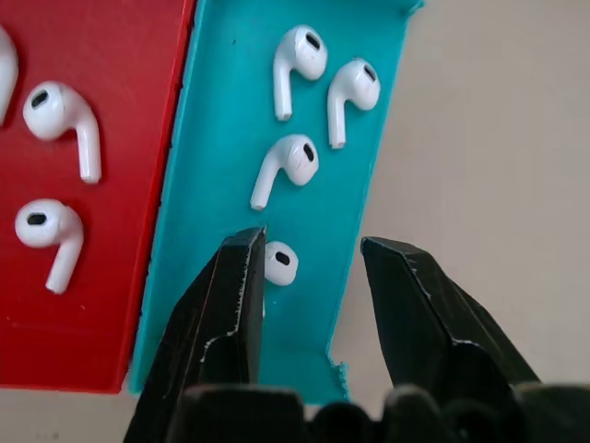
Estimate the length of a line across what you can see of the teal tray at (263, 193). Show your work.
Physical size: about 7.4 cm
Edge pixels: (166, 176), (362, 211)
Apparent size = sqrt((362 - 166)^2 + (211 - 176)^2) = 199 px
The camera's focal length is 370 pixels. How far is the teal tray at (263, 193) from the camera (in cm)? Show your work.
Depth = focal length * physical size / apparent size = 370 * 7.4 / 199 = 13.8 cm
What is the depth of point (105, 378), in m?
0.115
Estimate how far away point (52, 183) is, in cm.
12.1
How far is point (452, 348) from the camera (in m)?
0.062
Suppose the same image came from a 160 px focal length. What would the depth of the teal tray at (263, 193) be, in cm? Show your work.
Depth = focal length * physical size / apparent size = 160 * 7.4 / 199 = 5.9 cm
